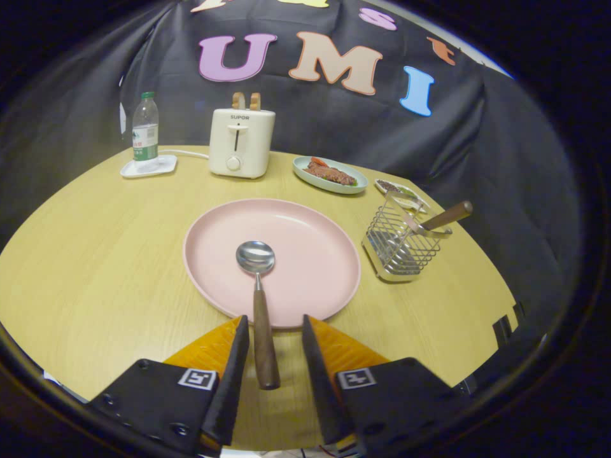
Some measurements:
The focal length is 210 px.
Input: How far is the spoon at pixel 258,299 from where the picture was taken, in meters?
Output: About 0.161 meters.
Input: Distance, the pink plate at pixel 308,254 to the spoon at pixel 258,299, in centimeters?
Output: That's roughly 11.9 centimeters.
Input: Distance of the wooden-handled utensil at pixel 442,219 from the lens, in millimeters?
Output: 181 millimeters.
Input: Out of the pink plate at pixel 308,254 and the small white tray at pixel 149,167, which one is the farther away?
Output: the small white tray
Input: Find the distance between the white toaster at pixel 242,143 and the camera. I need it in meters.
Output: Roughly 0.366 meters from the viewpoint.
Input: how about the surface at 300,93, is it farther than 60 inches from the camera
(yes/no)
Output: no
